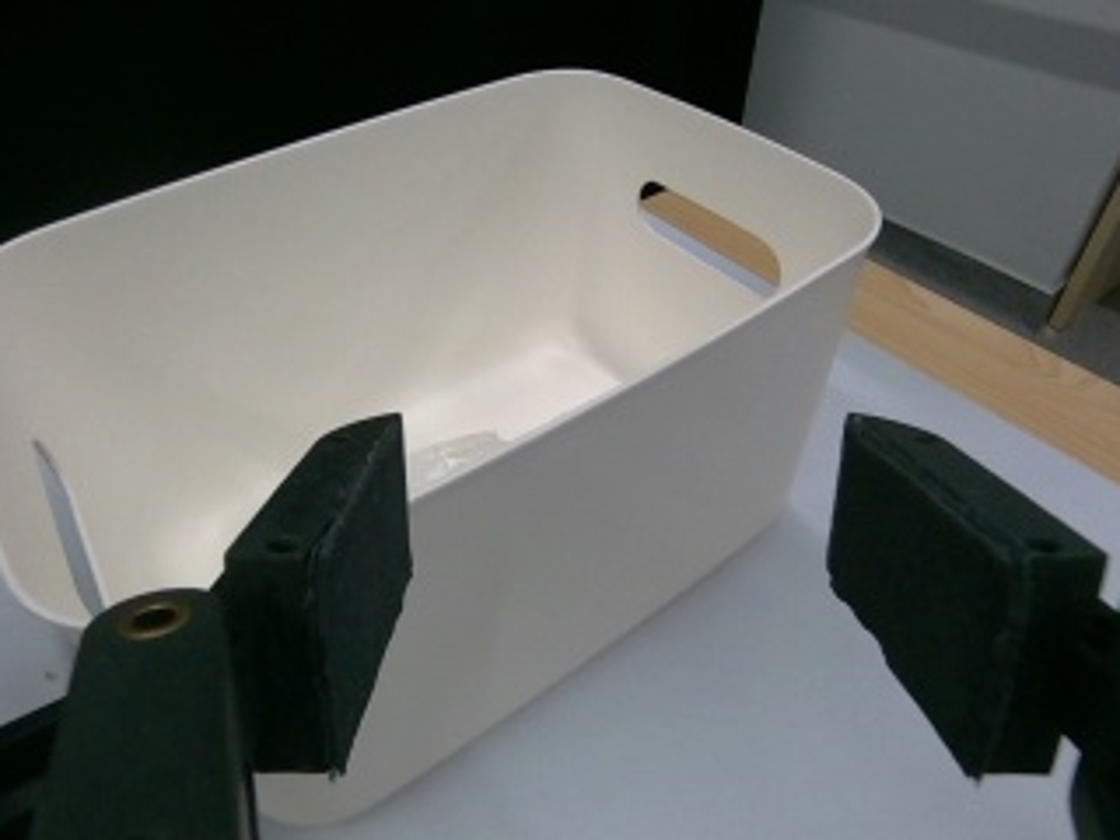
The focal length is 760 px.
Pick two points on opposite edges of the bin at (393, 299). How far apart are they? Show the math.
True size ≈ 22.4 cm
Edge pixels: (351, 128), (540, 695)
Size in the image = √((540 − 351)² + (695 − 128)²) = 598 px
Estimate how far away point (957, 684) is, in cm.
7.5
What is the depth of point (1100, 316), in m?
1.386
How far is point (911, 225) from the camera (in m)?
1.459
